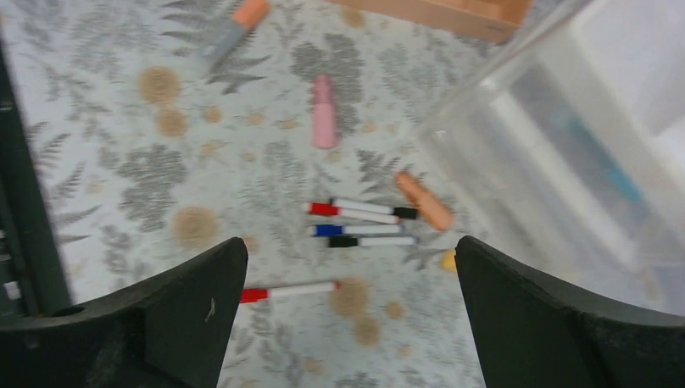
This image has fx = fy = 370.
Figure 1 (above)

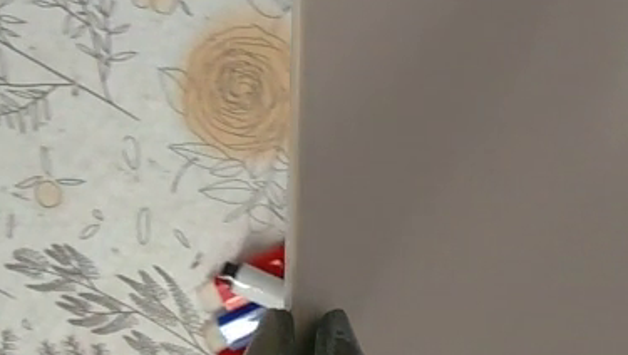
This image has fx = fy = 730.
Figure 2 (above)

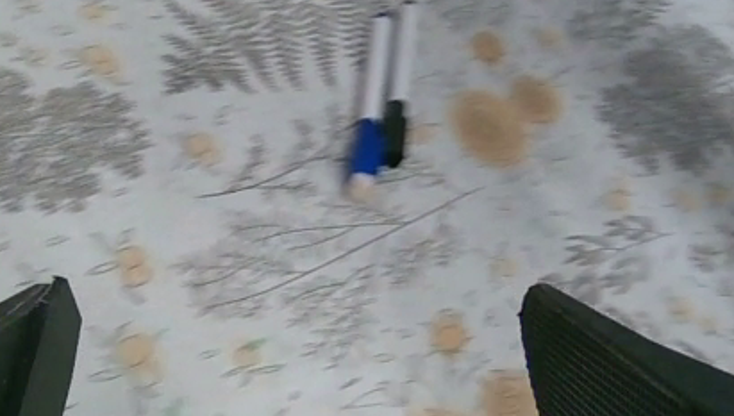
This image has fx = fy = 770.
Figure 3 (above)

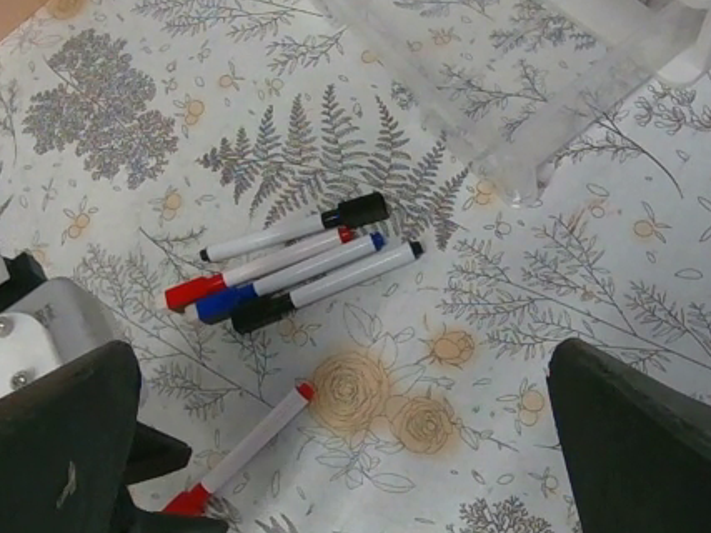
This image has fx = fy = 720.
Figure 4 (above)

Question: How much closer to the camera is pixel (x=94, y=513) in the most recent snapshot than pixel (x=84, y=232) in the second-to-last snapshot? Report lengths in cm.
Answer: 16 cm

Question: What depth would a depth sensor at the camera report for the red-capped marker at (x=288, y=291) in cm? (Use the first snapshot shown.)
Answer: 36 cm

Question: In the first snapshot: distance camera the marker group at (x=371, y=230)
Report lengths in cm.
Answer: 40 cm

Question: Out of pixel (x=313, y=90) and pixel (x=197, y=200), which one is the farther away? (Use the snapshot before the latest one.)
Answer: pixel (x=313, y=90)

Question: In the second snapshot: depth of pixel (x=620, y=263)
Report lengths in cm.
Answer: 21 cm

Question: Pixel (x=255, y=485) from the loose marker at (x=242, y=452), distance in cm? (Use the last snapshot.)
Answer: 2 cm

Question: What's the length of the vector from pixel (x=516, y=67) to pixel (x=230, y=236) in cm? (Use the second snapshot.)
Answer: 11 cm

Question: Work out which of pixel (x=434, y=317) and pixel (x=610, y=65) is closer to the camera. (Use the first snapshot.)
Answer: pixel (x=610, y=65)

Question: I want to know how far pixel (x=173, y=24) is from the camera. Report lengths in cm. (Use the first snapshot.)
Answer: 39 cm

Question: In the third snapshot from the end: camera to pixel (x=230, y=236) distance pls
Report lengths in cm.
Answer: 24 cm

